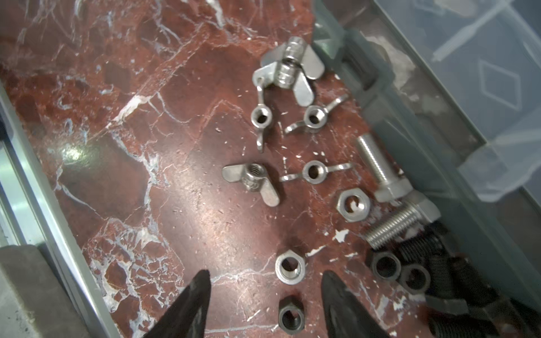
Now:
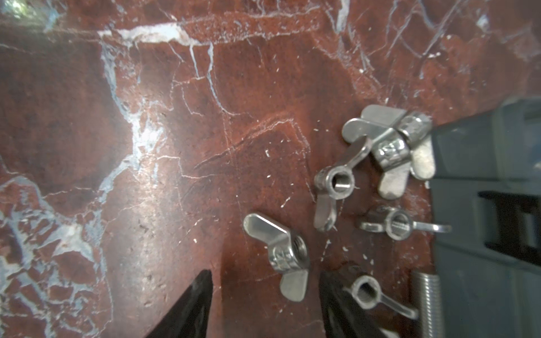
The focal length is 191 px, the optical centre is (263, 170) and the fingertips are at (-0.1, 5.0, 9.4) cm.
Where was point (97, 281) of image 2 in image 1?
[167, 251]
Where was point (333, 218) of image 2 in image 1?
[261, 140]
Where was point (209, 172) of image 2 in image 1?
[192, 161]
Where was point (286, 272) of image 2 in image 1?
[260, 189]
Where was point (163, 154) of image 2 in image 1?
[164, 167]
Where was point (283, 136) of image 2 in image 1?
[222, 113]
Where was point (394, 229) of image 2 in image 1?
[314, 121]
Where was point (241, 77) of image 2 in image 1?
[182, 97]
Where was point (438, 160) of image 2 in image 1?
[322, 55]
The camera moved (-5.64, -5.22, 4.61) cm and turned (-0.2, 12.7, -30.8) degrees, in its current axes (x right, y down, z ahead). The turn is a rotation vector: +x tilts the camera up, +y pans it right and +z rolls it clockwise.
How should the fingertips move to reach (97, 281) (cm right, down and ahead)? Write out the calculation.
Match in image 1: (167, 251)
Lens distortion: small
With the camera's turn undone = (167, 251) rotated by (0.2, -12.7, 30.8) degrees = (73, 181)
Shift in y = 181 - 281 = -100 px
Pixels from centre = 181 - 170 = 11 px
Depth = (focal length * move down - pixels from centre * move ahead) / shift = (191 * (-5.22) - 11 * 4.61) / (-100) = (-997.02 - 50.71) / (-100) = -1047.73 / (-100) = 10.5 cm
Right of the camera ~ -9.2 cm
Down from the camera ~ 5.7 cm
Offset = (right, down, depth) - fingertips = (-9.2, 5.7, 10.5) - (-0.1, 5.0, 9.4) = (-9.1, 0.7, 1.1) cm
Between the fingers? no
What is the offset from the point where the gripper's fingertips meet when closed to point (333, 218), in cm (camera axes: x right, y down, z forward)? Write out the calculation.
Match in image 1: (261, 140)
Lens distortion: small
With the camera's turn undone = (261, 140) rotated by (0.2, -12.7, 30.8) degrees = (236, 131)
Shift in x = 236 - 333 = -97 px
Pixels from centre = 236 - 263 = -27 px
Depth = (focal length * move right - pixels from centre * move ahead) / shift = (191 * (-5.64) - (-27) * 4.61) / (-97) = (-1077.24 - (-124.47)) / (-97) = -952.77 / (-97) = 9.8 cm
Right of the camera ~ 3.6 cm
Down from the camera ~ 2.3 cm
Offset = (right, down, depth) - fingertips = (3.6, 2.3, 9.8) - (-0.1, 5.0, 9.4) = (3.7, -2.7, 0.4) cm
Between the fingers? no
